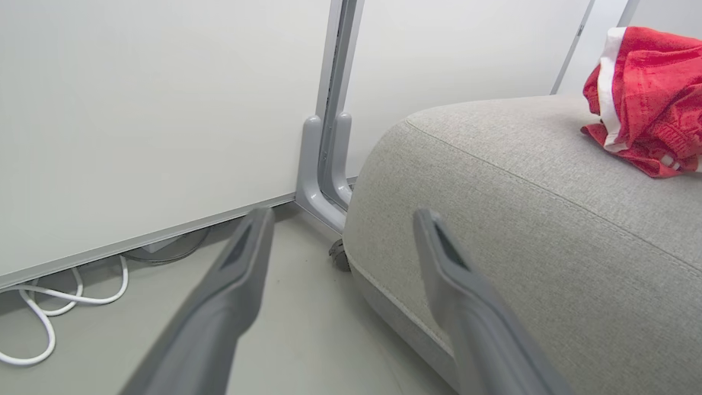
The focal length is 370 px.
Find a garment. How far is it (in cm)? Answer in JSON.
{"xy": [669, 97], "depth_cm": 33.4}
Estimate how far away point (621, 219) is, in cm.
30.7
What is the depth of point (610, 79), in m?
0.384
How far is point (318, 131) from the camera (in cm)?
71.4
